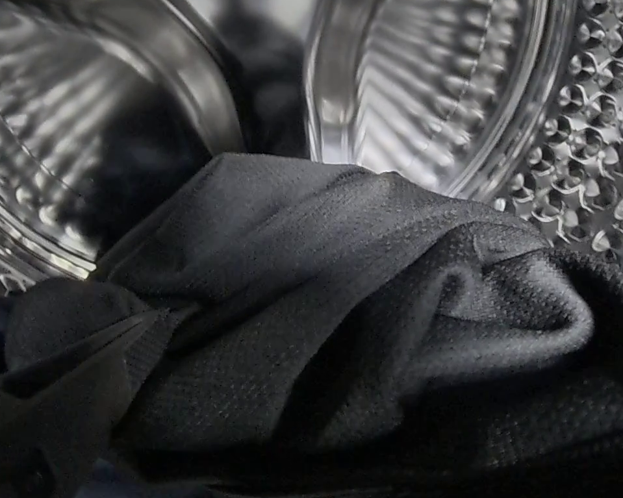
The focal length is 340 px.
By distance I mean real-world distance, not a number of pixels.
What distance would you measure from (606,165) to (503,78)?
0.379 feet

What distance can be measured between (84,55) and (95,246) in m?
0.147

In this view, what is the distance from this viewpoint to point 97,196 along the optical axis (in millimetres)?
213

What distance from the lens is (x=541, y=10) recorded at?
18.7cm

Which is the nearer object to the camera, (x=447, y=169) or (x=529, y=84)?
(x=529, y=84)

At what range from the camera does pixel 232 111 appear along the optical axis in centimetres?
16.7

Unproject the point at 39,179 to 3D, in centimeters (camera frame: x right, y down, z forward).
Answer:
(-19.3, -3.7, 19.8)

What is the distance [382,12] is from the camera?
15.0 cm

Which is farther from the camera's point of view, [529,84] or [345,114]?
[529,84]

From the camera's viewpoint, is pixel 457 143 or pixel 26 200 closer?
pixel 26 200

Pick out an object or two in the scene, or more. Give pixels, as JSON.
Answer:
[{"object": "dark grey garment", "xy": [401, 301]}]

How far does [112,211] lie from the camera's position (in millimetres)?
223

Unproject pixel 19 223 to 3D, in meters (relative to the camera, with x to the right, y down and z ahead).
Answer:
(-0.212, -0.005, 0.203)

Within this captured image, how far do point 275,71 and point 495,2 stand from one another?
192 millimetres

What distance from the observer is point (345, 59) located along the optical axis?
0.160m

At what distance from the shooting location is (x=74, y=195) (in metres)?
0.209

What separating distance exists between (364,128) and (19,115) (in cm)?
22.7

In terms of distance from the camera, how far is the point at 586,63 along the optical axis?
18.0 centimetres
